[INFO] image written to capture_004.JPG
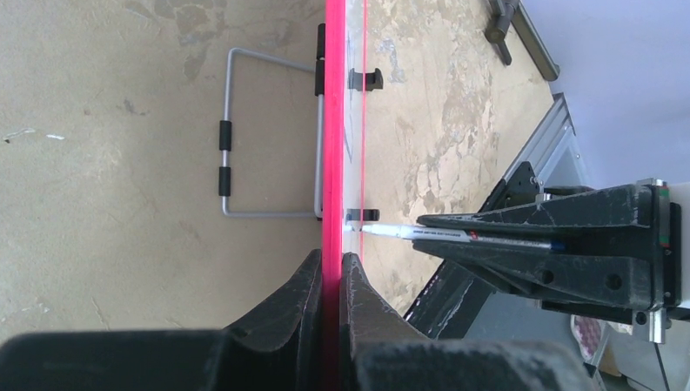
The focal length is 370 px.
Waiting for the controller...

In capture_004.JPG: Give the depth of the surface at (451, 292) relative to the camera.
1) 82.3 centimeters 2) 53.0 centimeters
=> 2
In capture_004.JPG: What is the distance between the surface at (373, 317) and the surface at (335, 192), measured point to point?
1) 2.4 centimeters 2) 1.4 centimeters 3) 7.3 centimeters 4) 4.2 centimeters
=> 4
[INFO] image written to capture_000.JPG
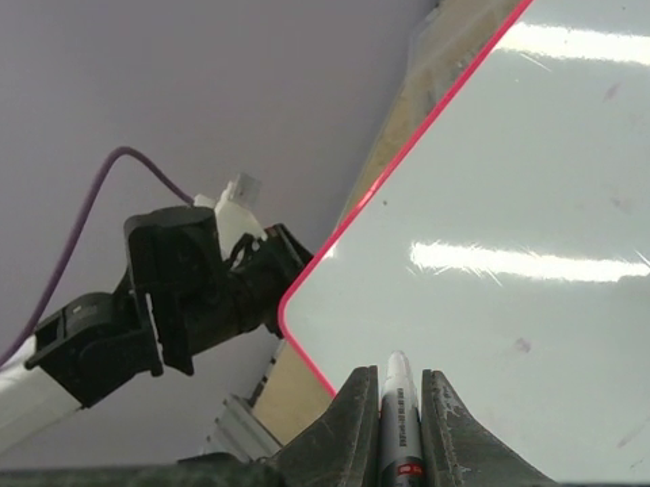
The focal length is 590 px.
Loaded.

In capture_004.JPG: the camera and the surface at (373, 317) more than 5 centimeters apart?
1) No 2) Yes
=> 2
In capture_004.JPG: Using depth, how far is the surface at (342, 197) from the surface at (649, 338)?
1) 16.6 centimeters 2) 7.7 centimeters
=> 1
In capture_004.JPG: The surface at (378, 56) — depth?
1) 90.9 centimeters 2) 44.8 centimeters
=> 2
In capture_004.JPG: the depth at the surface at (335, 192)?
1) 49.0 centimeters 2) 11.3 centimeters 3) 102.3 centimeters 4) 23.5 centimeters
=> 2
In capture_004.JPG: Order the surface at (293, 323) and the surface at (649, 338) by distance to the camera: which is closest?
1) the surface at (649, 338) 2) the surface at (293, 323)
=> 2
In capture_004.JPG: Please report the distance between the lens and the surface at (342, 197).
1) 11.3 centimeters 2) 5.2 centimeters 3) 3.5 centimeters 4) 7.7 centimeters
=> 1
